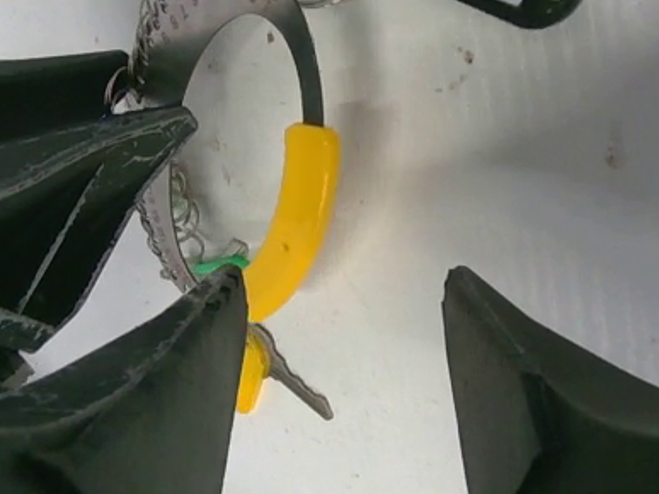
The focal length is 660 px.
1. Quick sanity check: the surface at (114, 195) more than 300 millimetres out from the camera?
No
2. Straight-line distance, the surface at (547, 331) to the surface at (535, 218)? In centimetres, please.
They're about 6.4 centimetres apart.
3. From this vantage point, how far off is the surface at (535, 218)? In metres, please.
I'd say 0.164 metres.
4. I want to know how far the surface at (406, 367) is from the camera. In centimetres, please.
Roughly 21.5 centimetres.
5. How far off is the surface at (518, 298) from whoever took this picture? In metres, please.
About 0.176 metres.
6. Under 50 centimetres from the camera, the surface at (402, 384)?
Yes
